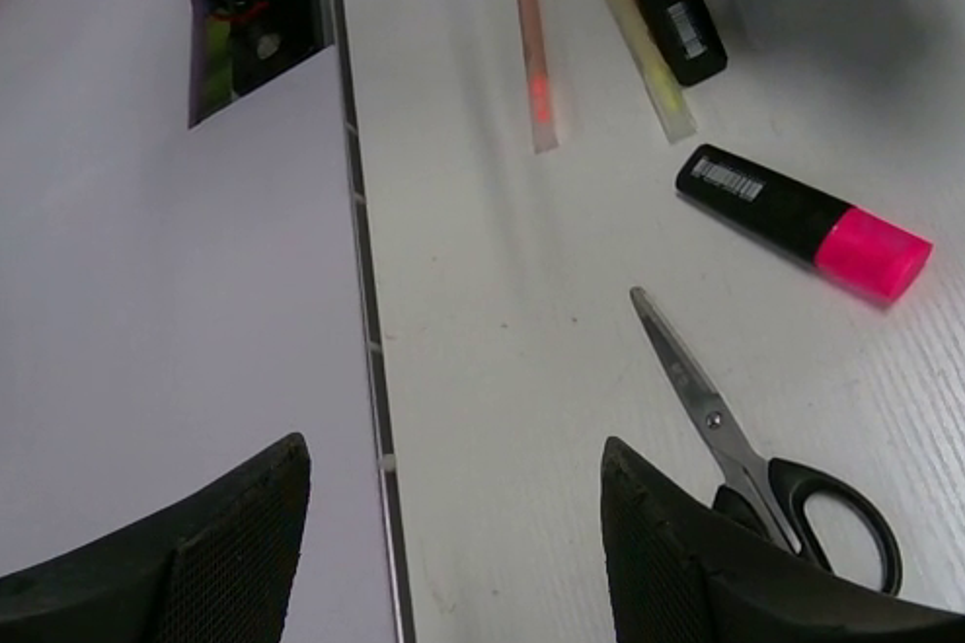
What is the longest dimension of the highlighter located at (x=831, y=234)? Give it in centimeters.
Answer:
Maybe 10.4 cm.
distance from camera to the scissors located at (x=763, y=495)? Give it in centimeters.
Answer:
That's 28.2 cm.
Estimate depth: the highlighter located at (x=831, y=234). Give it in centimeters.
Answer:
It's about 29.1 cm away.
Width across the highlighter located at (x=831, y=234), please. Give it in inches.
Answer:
Maybe 1.1 in.
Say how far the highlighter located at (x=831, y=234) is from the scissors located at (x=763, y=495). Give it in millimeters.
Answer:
Best guess: 103 mm.
